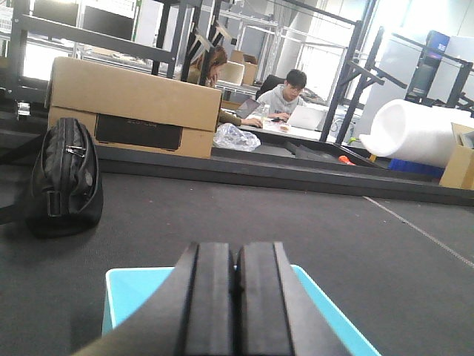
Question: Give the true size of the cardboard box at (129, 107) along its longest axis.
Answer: approx. 44.3 cm

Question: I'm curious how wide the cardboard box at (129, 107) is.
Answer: approx. 21.6 cm

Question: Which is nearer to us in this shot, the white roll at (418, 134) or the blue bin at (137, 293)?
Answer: the blue bin

